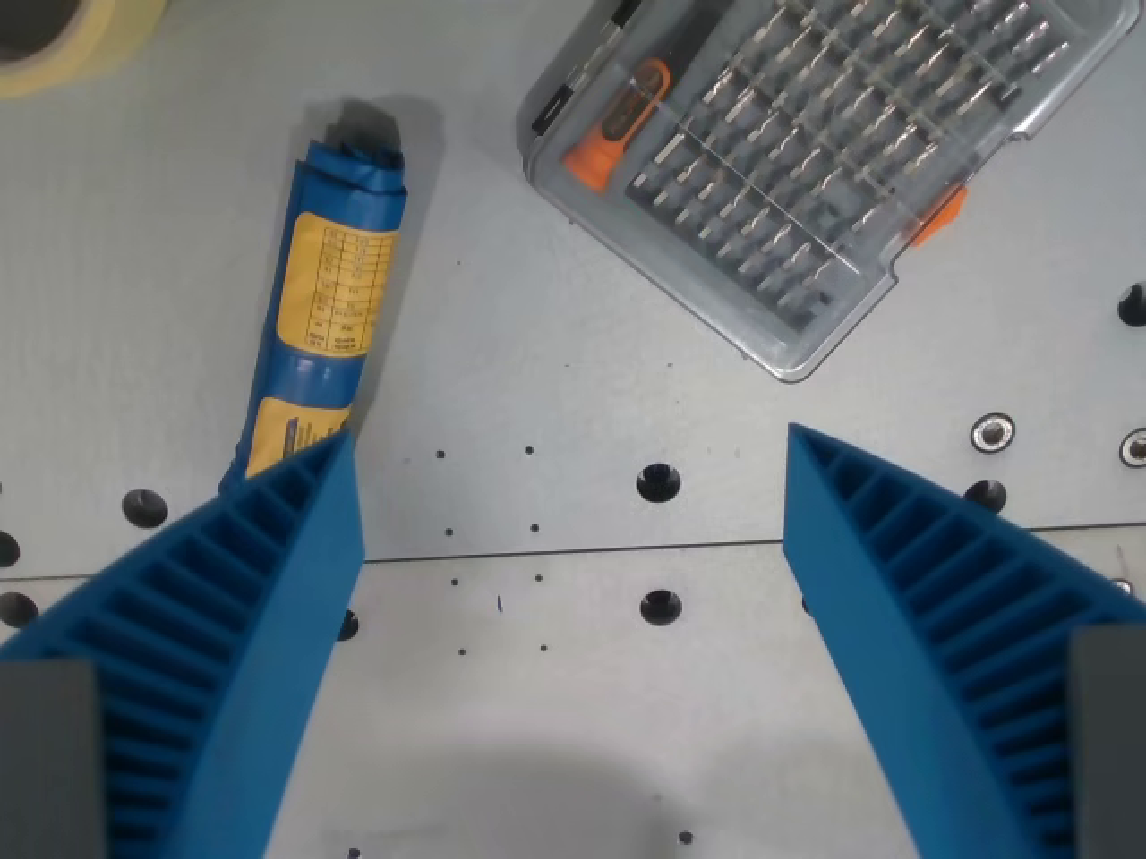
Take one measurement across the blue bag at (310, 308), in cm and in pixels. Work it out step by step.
Actual size ≈ 3.8 cm
Edge pixels: (271, 299), (376, 324)
Apparent size = √((376 − 271)² + (324 − 299)²) = 108 px
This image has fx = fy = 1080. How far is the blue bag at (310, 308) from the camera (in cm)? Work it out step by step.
Depth = focal length × actual size / apparent size = 1080 × 3.8 / 108 = 38.0 cm
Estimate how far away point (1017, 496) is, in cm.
45.4
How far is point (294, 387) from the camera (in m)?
0.394
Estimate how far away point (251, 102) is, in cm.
37.9
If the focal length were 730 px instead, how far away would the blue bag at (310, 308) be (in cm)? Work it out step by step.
Depth = focal length × actual size / apparent size = 730 × 3.8 / 108 = 25.7 cm
